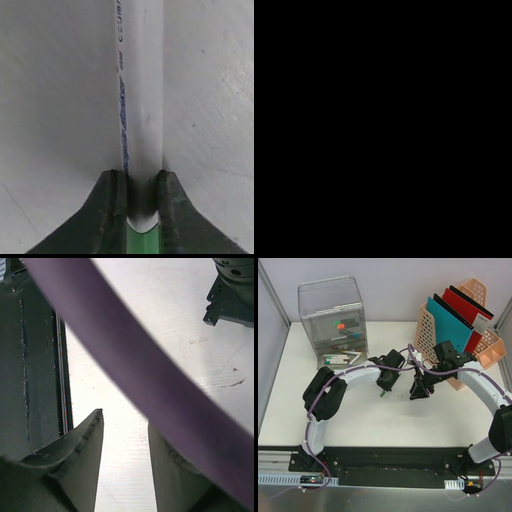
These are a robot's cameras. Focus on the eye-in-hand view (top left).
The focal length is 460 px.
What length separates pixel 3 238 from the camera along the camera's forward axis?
0.567ft

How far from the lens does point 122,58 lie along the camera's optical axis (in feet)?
0.421

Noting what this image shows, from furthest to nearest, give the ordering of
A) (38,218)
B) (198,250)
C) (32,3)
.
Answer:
(38,218) → (32,3) → (198,250)

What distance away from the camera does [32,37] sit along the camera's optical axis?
0.133 metres

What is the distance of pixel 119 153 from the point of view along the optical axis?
0.149 m

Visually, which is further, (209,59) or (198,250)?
(209,59)

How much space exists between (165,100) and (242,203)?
4.7cm

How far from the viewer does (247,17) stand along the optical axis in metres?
0.124

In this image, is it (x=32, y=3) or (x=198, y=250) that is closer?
(x=198, y=250)

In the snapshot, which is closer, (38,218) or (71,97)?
(71,97)

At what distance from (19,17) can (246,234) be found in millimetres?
105

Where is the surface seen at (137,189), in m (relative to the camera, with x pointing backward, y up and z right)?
(-0.122, -0.017, 0.003)

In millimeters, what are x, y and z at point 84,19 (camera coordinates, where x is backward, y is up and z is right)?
(-129, 30, -12)

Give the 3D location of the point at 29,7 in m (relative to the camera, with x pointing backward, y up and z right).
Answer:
(-0.129, 0.034, -0.027)

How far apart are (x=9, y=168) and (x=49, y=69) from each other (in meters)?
0.041

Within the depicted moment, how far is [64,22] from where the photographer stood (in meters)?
0.130

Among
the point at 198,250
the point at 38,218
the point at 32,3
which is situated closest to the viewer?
the point at 198,250

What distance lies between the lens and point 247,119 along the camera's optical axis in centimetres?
13.9

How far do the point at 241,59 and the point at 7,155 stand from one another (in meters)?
0.082

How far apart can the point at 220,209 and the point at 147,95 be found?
52 mm

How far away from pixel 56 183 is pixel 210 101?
0.196ft

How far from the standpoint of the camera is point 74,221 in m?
0.099

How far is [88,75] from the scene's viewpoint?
137 mm
